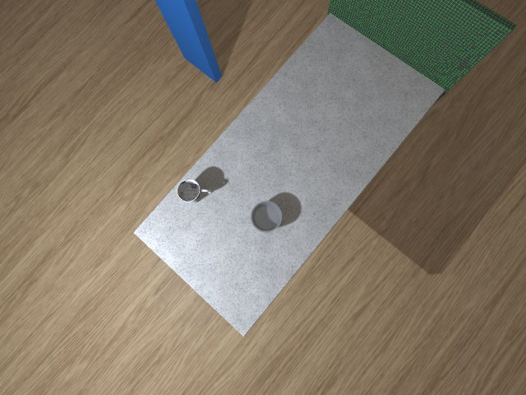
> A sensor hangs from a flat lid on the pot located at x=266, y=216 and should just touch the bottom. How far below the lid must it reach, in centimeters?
4 cm
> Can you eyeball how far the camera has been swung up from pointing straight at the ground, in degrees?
10 deg
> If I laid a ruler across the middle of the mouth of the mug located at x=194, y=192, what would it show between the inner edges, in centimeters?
8 cm
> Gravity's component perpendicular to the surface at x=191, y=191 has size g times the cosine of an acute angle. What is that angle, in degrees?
0 deg
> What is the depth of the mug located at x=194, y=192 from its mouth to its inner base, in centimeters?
6 cm
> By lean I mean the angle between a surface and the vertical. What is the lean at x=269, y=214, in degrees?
90 deg
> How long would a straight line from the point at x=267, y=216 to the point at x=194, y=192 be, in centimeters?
29 cm
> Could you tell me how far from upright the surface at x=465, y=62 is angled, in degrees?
0 deg
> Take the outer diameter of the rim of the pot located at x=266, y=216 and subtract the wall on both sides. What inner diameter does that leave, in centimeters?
10 cm
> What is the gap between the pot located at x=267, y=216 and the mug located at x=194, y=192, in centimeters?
16 cm
